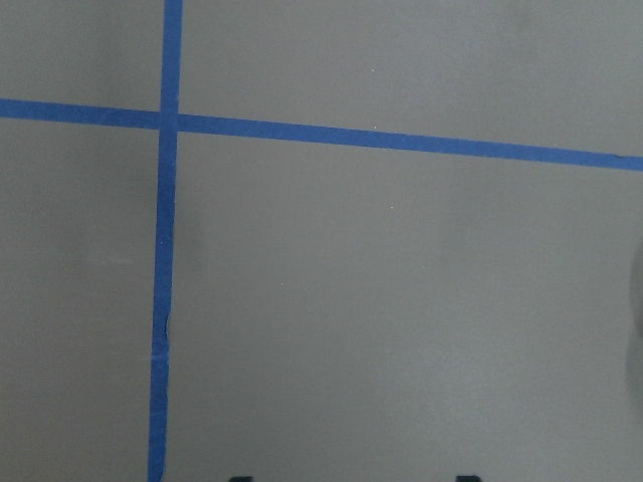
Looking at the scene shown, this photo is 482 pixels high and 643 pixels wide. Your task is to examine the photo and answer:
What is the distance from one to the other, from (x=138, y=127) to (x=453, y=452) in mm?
285

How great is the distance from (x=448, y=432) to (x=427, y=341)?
0.064 metres

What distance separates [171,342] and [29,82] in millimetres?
162

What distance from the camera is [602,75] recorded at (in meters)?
0.320

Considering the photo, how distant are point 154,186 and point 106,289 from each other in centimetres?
6.4

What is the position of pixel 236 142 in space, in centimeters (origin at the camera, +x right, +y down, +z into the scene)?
(-5.0, -5.9, 27.4)

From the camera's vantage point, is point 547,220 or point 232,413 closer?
point 232,413

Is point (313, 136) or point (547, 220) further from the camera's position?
point (547, 220)

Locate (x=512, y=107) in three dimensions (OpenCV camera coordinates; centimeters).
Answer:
(12.7, -8.9, 30.8)

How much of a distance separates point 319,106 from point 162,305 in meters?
0.150

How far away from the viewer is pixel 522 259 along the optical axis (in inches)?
12.41

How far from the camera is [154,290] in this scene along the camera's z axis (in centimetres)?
26.8

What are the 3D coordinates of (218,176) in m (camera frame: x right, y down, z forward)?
(-0.060, -0.039, 0.272)

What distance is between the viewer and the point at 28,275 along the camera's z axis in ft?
0.835

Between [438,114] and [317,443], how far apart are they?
22.2 centimetres

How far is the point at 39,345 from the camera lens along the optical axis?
257 millimetres

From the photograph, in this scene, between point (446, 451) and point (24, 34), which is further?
point (446, 451)

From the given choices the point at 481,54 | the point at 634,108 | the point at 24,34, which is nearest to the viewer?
the point at 24,34

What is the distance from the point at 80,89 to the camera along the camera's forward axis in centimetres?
25.5

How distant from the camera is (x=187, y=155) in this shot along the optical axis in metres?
0.268

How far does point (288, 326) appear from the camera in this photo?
0.285 meters

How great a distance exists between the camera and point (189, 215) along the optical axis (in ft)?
0.886

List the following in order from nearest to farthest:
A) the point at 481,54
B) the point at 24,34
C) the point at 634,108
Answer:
the point at 24,34 < the point at 481,54 < the point at 634,108
